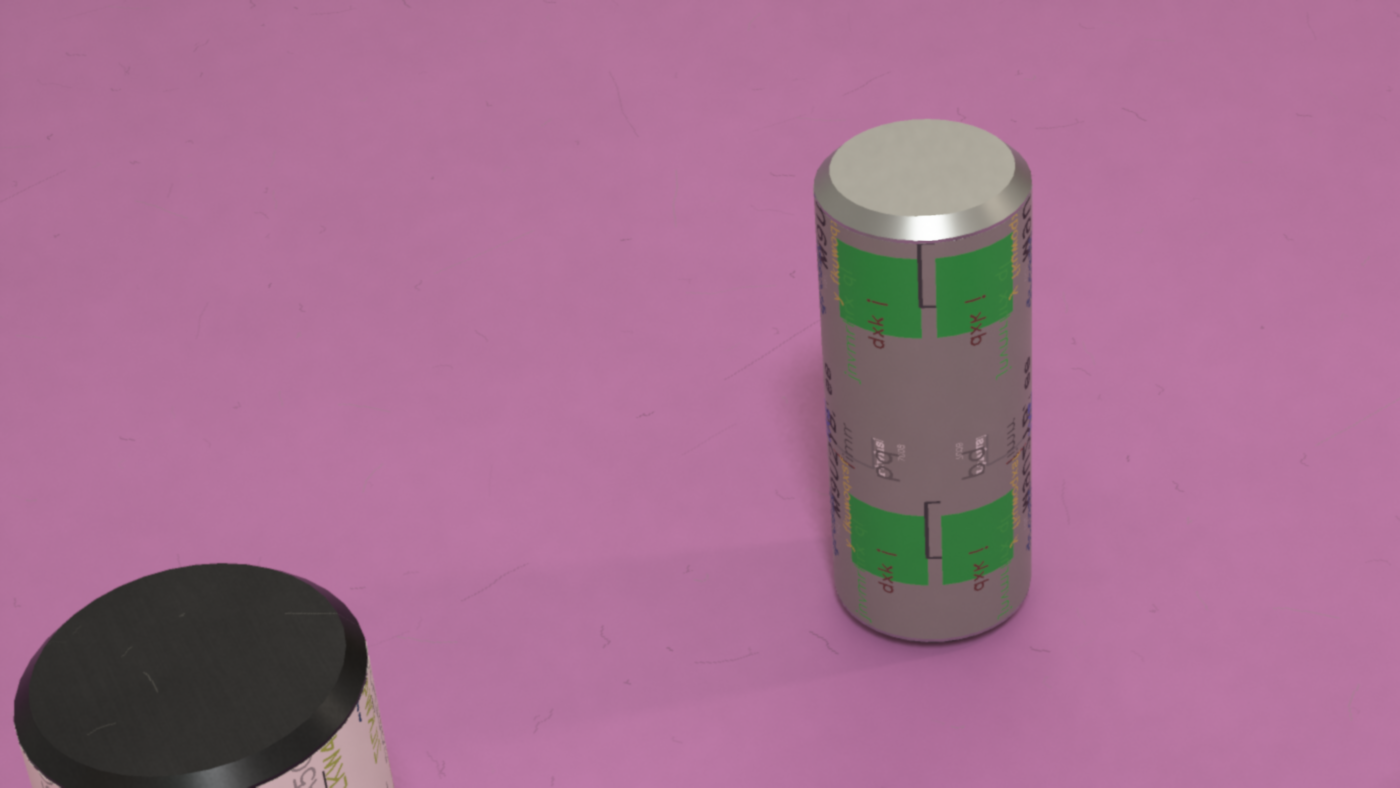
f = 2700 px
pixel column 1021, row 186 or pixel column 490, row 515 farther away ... Pixel column 490, row 515
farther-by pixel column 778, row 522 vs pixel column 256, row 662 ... 20.0 centimetres
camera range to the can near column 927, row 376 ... 66.0 centimetres
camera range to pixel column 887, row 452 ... 67.7 centimetres
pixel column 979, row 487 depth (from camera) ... 68.3 centimetres
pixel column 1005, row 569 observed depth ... 70.5 centimetres
